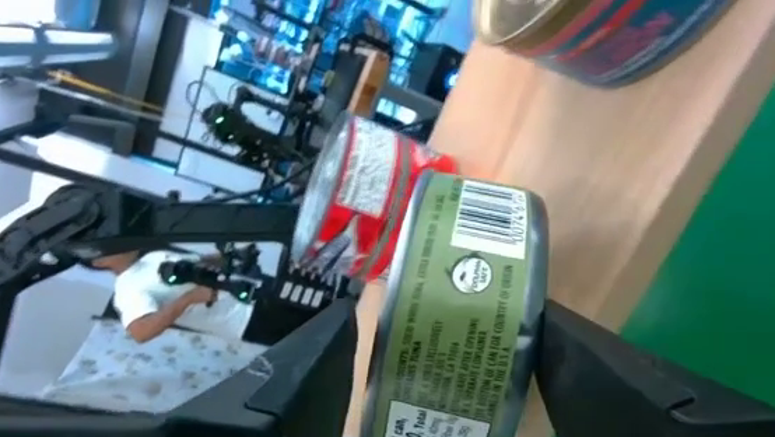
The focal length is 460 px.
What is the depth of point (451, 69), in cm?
195.3
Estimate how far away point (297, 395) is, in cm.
6.3
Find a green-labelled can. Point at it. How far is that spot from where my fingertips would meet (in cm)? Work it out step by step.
Where the fingertips would meet: pixel (453, 322), depth: about 10.9 cm
Green-labelled can: pixel (452, 332), depth: about 9.8 cm
Ahead = object depth - fingertip depth = 9.8 - 10.9 = -1.1 cm
Right of the fingertips: about -0.1 cm
Down from the fingertips: about 0.0 cm
Total distance = sqrt(ahead^2 + right^2 + down^2) = sqrt((-1.1)^2 + (-0.1)^2 + 0.0^2) = 1.1 cm
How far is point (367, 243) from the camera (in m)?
0.221
